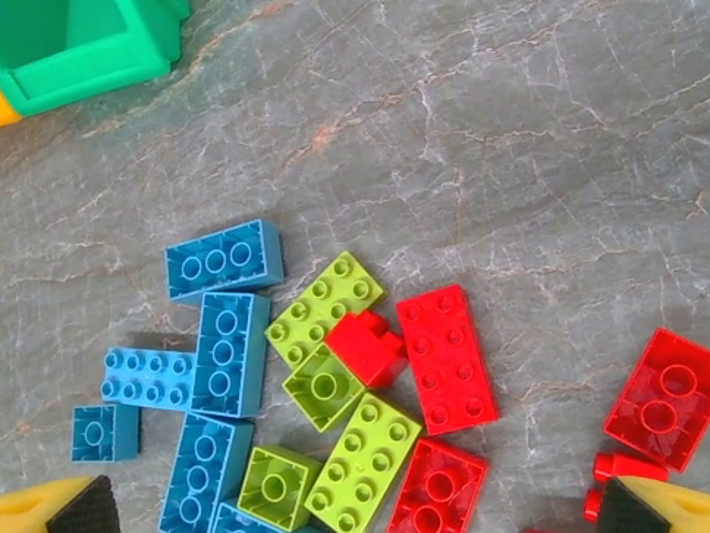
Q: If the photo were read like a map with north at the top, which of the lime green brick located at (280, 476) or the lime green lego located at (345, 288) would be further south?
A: the lime green brick
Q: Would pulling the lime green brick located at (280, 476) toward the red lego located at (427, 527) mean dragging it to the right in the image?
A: yes
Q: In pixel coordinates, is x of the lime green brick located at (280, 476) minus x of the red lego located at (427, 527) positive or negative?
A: negative
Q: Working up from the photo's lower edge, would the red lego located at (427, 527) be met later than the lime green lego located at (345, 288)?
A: no
